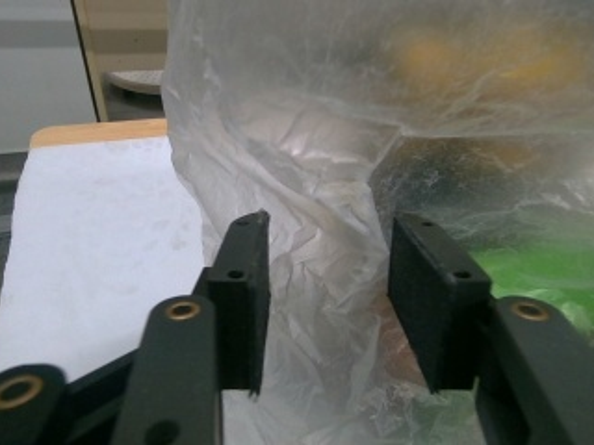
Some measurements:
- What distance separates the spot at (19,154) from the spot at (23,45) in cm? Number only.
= 36.2
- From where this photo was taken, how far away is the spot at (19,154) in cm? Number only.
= 131.3
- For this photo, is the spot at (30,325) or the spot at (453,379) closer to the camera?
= spot at (453,379)
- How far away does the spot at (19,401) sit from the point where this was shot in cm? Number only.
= 5.1
